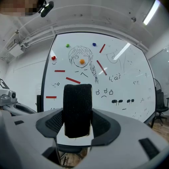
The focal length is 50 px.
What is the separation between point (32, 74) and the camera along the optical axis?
1.085 m

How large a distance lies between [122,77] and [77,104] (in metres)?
0.344

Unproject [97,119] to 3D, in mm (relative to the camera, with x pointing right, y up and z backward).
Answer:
(23, -60, -76)

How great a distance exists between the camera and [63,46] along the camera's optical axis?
0.972ft

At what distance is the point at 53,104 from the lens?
0.220 metres

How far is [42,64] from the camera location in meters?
1.180

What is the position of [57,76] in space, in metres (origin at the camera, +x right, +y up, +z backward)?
(-0.146, 0.046, -0.251)

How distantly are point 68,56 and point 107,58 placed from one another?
256 millimetres

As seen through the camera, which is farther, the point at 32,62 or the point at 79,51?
the point at 32,62

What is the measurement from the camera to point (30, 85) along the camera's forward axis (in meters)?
1.009

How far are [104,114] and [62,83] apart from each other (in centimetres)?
23.2

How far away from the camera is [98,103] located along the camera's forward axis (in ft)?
0.808

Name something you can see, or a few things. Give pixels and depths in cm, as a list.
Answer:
- whiteboard (120, 76): 29.4 cm
- eraser (77, 108): 8.7 cm

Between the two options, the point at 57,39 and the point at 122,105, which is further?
the point at 57,39

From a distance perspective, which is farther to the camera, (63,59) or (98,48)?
(98,48)

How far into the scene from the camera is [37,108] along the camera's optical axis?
0.627 ft

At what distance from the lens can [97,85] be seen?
26.4 cm

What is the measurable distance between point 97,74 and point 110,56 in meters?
0.194
